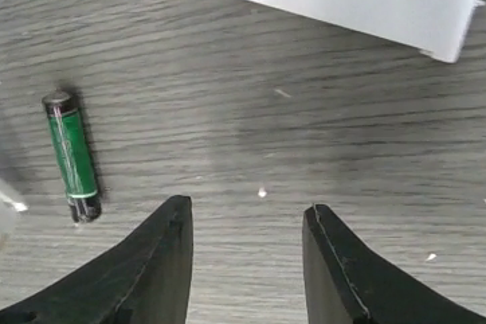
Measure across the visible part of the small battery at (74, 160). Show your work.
Actual span ≈ 4.6 cm
Edges: (56, 90), (90, 221)
Apparent span = √((90 - 56)² + (221 - 90)²) = 135 px
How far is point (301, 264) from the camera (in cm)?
17.5
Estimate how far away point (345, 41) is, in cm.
13.5
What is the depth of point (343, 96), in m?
0.142
